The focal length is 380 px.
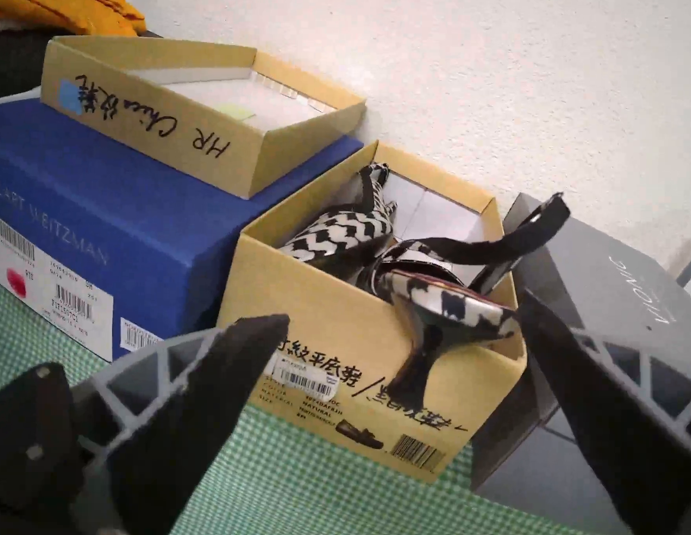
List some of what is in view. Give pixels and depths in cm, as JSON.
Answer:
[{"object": "bench", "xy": [287, 516], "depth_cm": 26.4}, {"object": "box", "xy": [367, 380], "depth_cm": 19.3}, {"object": "heeled shoe", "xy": [450, 305], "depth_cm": 13.8}]

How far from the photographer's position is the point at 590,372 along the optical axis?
76 millimetres

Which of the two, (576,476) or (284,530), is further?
(284,530)

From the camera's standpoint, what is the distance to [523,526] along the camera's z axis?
21.7 centimetres

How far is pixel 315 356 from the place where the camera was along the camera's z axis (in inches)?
7.69

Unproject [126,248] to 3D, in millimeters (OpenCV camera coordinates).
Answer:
(-90, -7, 158)

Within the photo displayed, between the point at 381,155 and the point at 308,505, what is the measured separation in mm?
319

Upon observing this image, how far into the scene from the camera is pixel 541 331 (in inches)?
3.76

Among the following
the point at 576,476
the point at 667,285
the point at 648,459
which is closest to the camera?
the point at 648,459

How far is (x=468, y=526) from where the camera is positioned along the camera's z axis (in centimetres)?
22.6

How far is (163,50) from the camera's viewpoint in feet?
0.949

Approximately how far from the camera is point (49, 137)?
184mm

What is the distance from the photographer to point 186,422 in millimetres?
75

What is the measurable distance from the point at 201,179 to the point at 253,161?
0.034 meters

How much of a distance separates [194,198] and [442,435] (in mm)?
173

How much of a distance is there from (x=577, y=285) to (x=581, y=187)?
0.252m

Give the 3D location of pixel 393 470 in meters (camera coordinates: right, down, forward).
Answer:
(0.026, 0.119, 0.222)
